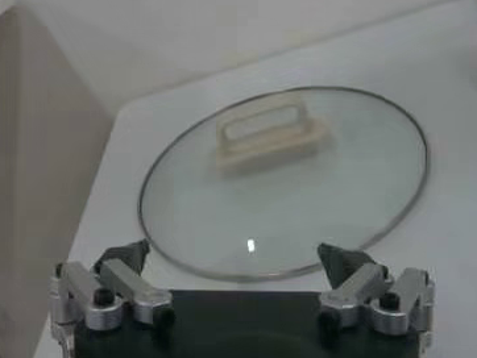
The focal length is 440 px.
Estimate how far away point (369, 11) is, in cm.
61.0
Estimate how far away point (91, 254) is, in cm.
39.9
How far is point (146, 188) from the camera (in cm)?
45.4
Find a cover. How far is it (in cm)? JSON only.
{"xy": [285, 177], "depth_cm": 40.4}
